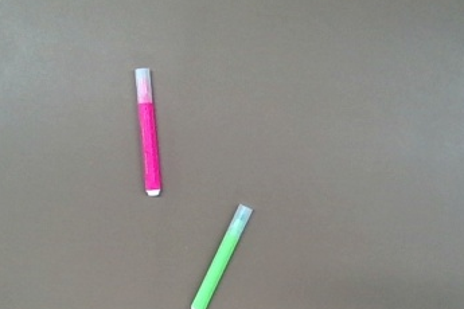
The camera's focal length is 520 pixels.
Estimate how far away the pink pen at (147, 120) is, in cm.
54.0
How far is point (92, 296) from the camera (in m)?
0.583
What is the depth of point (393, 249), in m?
0.571
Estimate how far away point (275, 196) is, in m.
0.563
